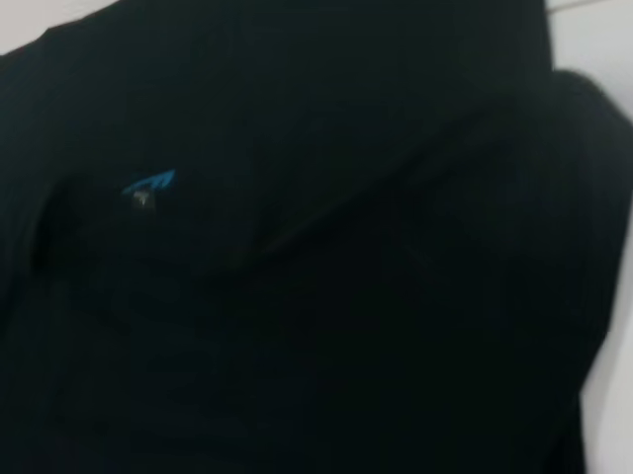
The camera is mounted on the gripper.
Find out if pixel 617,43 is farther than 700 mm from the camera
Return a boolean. false
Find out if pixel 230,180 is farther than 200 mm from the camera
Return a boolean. true
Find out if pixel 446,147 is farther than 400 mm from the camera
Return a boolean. false
